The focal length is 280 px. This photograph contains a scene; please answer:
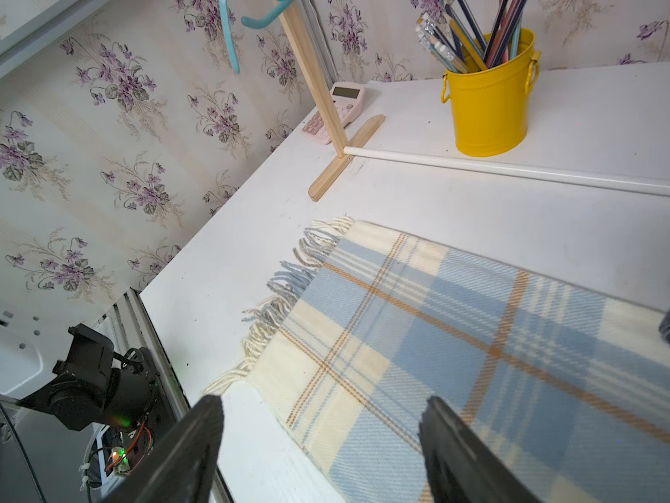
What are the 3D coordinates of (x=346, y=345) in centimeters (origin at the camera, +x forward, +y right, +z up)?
(32.1, 1.2, -9.9)

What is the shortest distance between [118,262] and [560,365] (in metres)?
0.754

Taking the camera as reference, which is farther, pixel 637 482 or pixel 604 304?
pixel 604 304

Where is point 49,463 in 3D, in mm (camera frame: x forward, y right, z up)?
(406, -444, -306)

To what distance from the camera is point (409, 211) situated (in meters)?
0.419

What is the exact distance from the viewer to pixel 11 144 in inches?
17.06

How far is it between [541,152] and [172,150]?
67.4 cm

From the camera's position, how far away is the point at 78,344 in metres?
0.320

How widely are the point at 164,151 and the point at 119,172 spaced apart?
97 millimetres

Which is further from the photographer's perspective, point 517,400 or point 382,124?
point 382,124

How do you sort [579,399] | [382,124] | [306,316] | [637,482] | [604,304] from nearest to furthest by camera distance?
[637,482]
[579,399]
[604,304]
[306,316]
[382,124]

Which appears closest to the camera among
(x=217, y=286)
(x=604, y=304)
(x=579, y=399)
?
(x=579, y=399)

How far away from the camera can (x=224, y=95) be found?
0.646 meters

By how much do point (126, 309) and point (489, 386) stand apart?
26.14 inches

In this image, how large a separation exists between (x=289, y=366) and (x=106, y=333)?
481 mm

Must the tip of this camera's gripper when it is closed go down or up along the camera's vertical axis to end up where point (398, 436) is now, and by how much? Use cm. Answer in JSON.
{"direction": "down", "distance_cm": 10.2}

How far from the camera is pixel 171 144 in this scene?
59.8 cm

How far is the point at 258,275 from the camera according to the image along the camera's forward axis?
0.469 meters

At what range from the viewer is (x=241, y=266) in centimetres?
50.0

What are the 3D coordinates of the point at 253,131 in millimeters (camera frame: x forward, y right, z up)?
(720, -214, 291)

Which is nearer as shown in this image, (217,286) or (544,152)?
(544,152)

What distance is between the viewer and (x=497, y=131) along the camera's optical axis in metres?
0.391

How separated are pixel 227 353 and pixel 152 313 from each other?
0.242 metres

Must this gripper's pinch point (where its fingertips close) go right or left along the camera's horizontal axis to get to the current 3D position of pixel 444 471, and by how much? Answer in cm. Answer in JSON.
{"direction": "right", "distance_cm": 3.7}

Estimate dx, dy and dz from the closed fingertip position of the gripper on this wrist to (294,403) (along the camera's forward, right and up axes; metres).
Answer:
(0.211, -0.039, -0.105)

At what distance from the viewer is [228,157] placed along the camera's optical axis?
2.280 feet

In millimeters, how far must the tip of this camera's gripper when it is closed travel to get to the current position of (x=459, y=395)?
207
